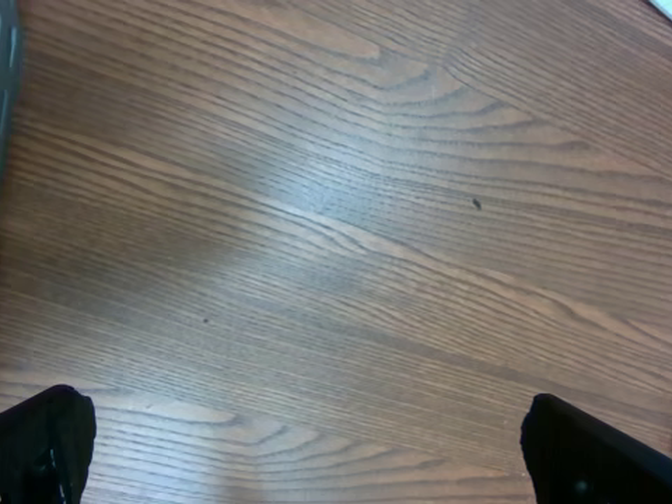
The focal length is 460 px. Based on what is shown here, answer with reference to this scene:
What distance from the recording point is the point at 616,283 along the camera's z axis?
40.1cm

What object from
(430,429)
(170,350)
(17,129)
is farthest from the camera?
(430,429)

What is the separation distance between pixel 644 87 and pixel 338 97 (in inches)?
9.83

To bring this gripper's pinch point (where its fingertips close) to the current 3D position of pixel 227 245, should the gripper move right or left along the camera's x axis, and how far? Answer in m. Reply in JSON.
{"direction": "left", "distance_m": 0.068}

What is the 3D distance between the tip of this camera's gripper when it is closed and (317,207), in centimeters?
23.7

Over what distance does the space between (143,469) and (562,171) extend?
393 mm

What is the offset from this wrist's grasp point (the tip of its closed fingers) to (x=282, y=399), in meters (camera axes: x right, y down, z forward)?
(-0.034, 0.078, 0.248)

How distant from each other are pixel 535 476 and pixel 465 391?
0.304 metres

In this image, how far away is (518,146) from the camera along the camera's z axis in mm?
354

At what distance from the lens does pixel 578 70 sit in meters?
0.355

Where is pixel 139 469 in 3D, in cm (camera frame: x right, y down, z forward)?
(-14.6, 16.2, 32.6)

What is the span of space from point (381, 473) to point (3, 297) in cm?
31.4

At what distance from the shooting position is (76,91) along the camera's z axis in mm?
270

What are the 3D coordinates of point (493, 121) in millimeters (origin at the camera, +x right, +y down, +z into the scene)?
(116, -97, 345)

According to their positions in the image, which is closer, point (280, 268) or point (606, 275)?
point (280, 268)

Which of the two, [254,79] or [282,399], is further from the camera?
[282,399]

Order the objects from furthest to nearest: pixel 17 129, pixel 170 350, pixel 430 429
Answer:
pixel 430 429, pixel 170 350, pixel 17 129

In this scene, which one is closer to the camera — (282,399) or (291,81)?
(291,81)

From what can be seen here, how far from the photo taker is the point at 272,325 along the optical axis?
33.0 cm

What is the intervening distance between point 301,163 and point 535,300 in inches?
8.80

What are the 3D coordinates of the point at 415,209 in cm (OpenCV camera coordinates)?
(5.8, -3.2, 34.1)

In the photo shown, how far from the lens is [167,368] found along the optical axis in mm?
317

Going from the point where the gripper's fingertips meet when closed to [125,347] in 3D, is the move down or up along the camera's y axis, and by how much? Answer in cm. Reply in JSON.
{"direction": "down", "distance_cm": 3.3}

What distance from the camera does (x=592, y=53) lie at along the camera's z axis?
0.355m

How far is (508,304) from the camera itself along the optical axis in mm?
378

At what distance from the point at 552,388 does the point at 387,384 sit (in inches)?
6.05

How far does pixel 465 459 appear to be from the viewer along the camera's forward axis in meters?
0.397
